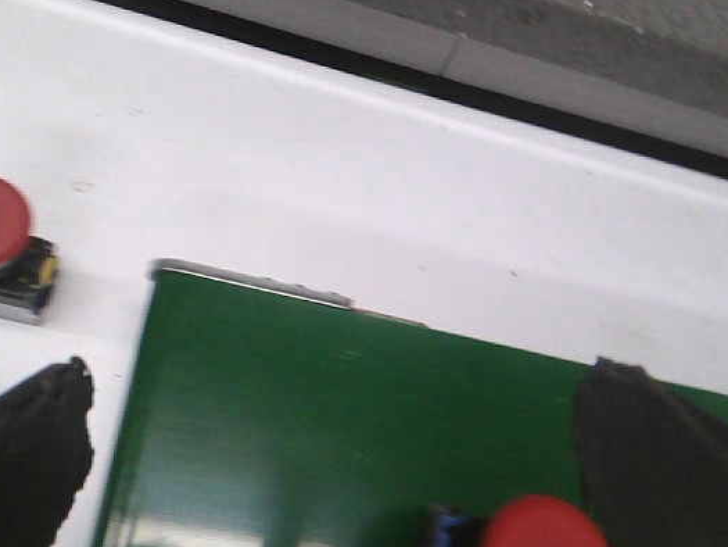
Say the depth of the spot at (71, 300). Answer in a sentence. I'd estimate 312 millimetres.
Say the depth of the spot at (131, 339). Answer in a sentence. I'd estimate 312 millimetres.
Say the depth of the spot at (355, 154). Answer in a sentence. I'd estimate 387 millimetres.
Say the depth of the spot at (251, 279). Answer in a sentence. I'd estimate 267 millimetres.
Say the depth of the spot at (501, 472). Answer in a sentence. I'd estimate 268 millimetres.
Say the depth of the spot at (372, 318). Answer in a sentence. I'd estimate 276 millimetres.
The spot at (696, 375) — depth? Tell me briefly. Depth: 392 millimetres.
